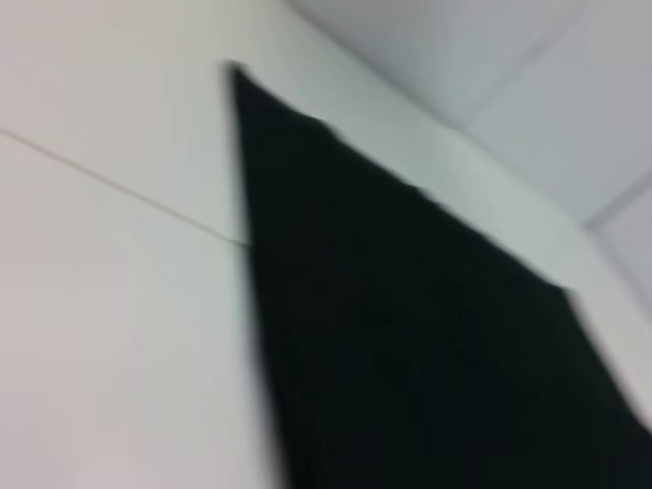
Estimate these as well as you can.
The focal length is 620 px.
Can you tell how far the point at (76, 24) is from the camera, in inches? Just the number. 17.3
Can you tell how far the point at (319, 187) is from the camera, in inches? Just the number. 20.7
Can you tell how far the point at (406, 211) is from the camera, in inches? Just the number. 24.9
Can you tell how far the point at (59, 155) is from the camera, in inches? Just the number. 13.2
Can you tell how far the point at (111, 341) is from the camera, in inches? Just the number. 10.8
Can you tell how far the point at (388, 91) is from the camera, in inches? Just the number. 36.5
